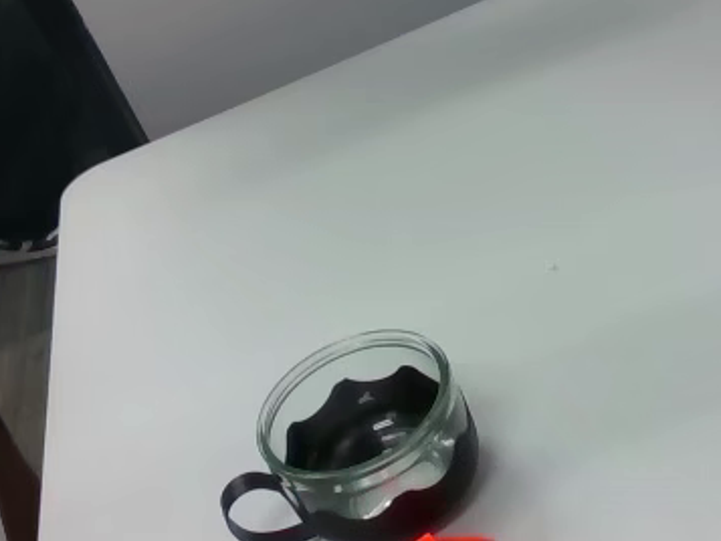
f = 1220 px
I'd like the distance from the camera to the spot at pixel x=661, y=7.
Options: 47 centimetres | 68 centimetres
68 centimetres

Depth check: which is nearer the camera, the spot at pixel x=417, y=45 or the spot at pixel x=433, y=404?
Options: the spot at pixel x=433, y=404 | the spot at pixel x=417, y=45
the spot at pixel x=433, y=404

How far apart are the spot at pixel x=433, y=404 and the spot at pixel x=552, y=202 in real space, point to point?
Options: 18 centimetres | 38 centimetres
18 centimetres

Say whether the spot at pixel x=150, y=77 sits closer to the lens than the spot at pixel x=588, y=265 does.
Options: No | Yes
No

